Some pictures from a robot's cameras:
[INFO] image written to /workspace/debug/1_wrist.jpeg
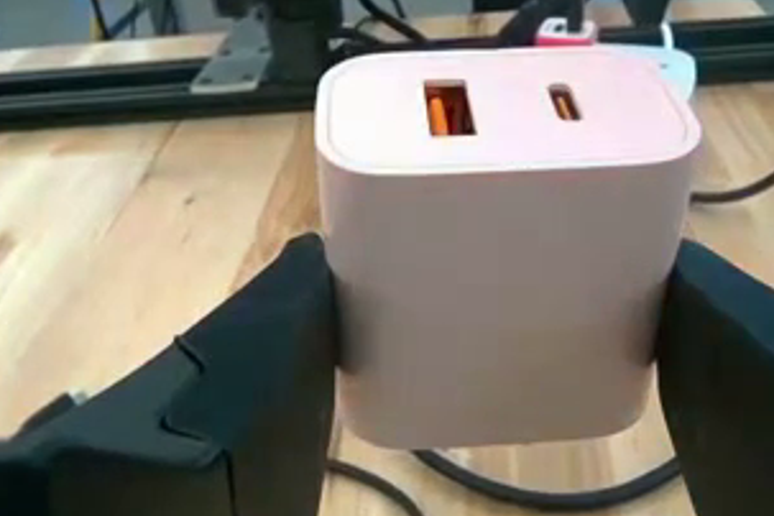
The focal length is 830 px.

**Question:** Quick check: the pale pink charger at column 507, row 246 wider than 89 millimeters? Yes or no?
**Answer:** No.

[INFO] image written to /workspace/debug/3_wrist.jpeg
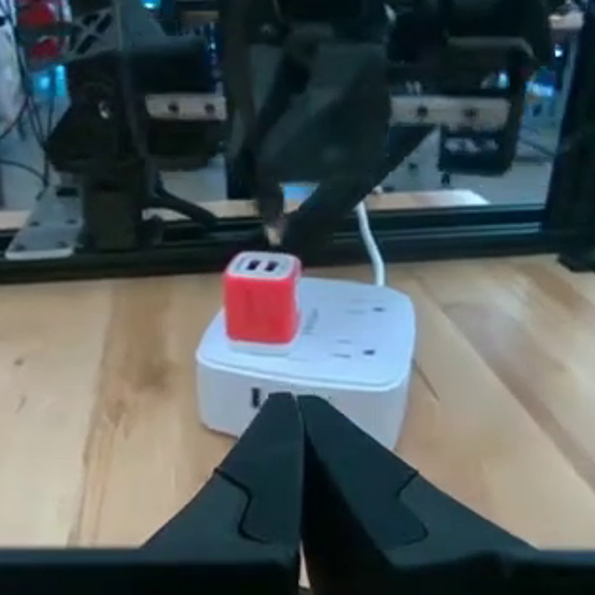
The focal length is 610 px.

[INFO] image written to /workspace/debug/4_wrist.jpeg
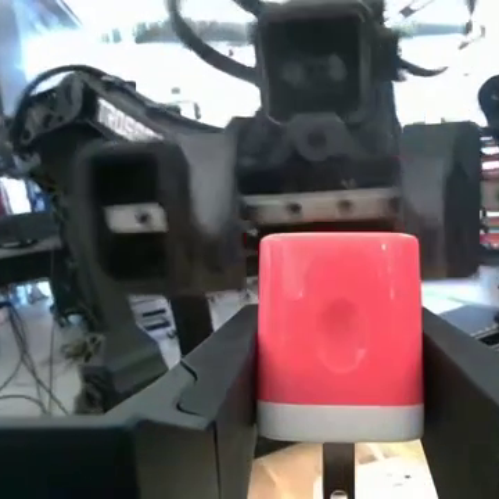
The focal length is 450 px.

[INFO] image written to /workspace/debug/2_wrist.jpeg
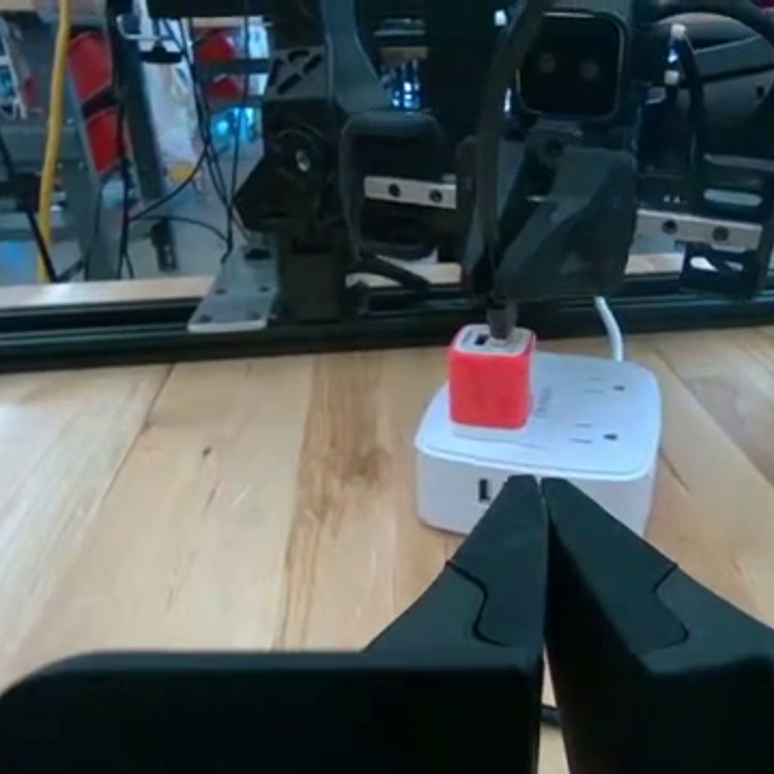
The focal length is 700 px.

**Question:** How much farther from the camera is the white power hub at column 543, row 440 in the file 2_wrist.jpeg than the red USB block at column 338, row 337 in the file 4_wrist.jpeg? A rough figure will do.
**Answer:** 190 millimeters.

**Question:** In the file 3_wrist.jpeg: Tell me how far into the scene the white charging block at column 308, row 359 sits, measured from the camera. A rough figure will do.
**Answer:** 274 millimeters.

